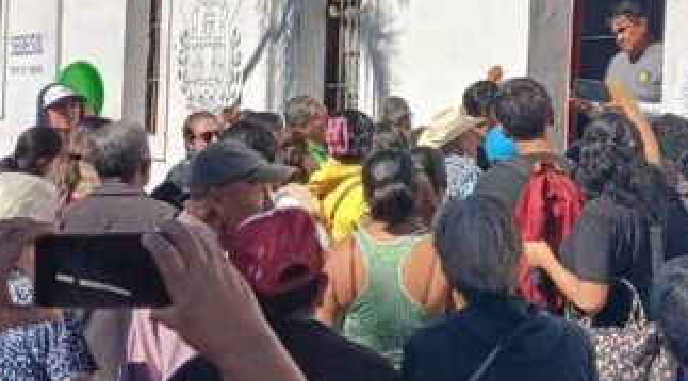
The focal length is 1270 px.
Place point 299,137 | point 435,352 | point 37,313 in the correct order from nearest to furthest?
point 37,313
point 435,352
point 299,137

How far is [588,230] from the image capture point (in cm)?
404

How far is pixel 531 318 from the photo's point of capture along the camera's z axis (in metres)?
2.86

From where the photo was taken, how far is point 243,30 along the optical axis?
11.4 metres

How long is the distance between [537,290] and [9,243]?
110 inches

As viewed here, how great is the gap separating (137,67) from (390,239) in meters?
10.6

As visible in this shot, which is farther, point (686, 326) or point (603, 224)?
point (603, 224)

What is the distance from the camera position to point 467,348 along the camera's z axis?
278 cm

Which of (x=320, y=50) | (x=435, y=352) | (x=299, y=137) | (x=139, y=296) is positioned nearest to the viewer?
(x=139, y=296)

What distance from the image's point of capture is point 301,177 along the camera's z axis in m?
5.84

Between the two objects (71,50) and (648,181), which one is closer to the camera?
(648,181)

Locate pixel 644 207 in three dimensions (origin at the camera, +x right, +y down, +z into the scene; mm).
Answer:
(972, 58, 4062)

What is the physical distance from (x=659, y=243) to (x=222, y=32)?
26.8ft

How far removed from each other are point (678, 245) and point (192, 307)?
304 cm

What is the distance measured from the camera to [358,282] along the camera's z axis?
3742mm

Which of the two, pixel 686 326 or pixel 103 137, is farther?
pixel 103 137

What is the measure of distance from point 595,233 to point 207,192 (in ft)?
4.08

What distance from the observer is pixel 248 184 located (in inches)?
143

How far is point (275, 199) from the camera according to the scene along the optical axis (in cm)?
473

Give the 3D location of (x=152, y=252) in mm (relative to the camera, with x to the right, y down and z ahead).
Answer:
(-208, 67, 1427)

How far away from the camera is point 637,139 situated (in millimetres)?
4178

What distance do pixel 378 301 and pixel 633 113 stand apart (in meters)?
1.68

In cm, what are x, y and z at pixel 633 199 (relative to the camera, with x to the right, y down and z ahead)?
(94, 3, 405)
